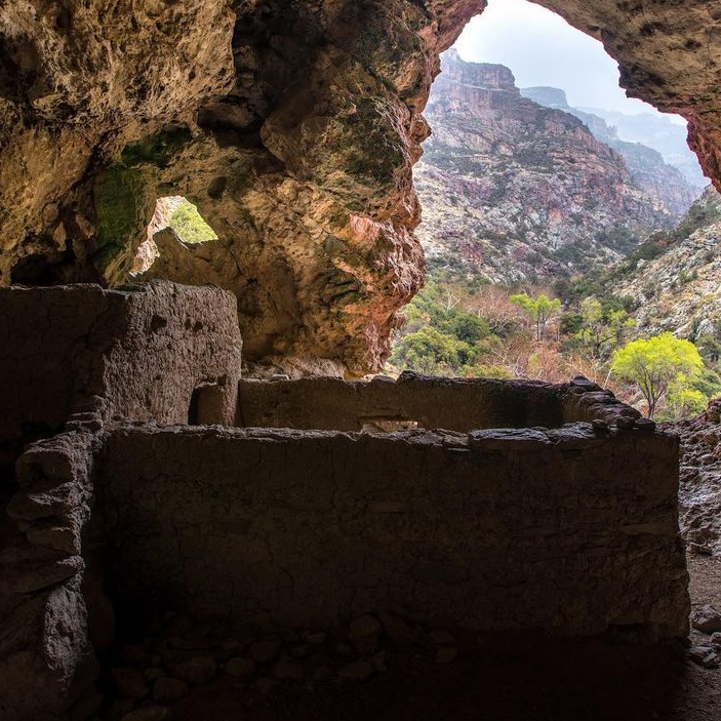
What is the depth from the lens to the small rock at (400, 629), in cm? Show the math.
Edge pixels: (378, 616), (421, 636)
Actual size parallel to the image plane ≈ 25.7 cm
Size in pixels = √((421 − 378)² + (636 − 616)²) = 47 px
Focal length ≈ 630 px
Distance = focal length × actual size / size in pixels = 630 × 25.7 / 47 = 344.5 cm
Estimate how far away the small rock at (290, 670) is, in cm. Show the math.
Edge pixels: (272, 668), (304, 674)
Actual size parallel to the image plane ≈ 16.4 cm
Size in pixels = √((304 − 272)² + (674 − 668)²) = 33 px
Distance = focal length × actual size / size in pixels = 630 × 16.4 / 33 = 313.1 cm
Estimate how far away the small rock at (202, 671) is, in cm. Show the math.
Edge pixels: (182, 666), (217, 666)
Actual size parallel to the image plane ≈ 17.1 cm
Size in pixels = 217 − 182 = 35 px
Distance = focal length × actual size / size in pixels = 630 × 17.1 / 35 = 307.8 cm
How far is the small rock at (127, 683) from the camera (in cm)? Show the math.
Edge pixels: (112, 683), (146, 683)
Actual size parallel to the image plane ≈ 16.5 cm
Size in pixels = 146 − 112 = 34 px
Distance = focal length × actual size / size in pixels = 630 × 16.5 / 34 = 305.7 cm
